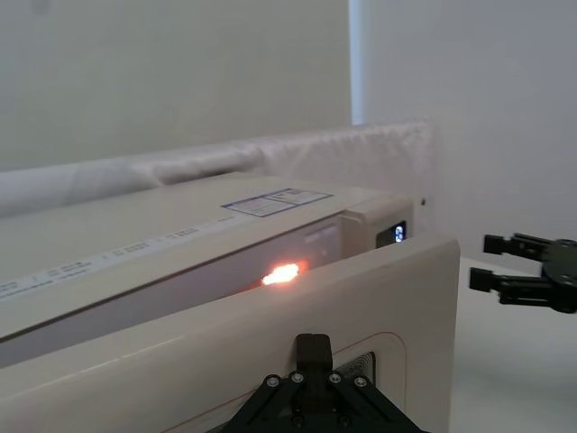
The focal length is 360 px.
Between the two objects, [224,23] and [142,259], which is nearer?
[142,259]

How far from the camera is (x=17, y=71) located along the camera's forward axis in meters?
0.449

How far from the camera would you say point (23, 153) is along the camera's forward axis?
461 mm

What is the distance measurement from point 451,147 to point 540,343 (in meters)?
0.519

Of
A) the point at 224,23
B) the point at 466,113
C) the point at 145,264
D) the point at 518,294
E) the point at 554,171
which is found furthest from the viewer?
the point at 466,113

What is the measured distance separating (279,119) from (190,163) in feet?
1.094

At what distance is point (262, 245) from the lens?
0.250m

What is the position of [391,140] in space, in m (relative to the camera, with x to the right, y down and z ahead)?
(0.231, -0.176, 0.828)

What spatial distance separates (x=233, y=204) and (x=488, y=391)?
38.3 cm

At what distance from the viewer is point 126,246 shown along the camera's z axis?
0.246 m

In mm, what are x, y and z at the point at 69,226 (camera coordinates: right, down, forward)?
(-194, 9, 310)

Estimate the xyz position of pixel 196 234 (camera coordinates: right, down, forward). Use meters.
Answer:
(-0.071, 0.014, 0.264)

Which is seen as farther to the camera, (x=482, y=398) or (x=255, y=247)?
(x=482, y=398)

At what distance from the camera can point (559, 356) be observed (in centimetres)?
48.8

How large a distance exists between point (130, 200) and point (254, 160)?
0.737 ft

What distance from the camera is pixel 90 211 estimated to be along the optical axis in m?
0.366

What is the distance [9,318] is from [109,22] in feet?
1.642

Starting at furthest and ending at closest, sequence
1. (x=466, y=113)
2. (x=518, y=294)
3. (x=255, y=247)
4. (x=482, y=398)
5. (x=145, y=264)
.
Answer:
(x=466, y=113) > (x=482, y=398) > (x=518, y=294) > (x=255, y=247) > (x=145, y=264)

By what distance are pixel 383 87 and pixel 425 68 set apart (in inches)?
4.80

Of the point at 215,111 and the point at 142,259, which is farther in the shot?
the point at 215,111

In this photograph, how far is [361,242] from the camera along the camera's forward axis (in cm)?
30.4

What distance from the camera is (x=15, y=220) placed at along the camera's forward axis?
349 mm

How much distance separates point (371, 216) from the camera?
0.307 meters
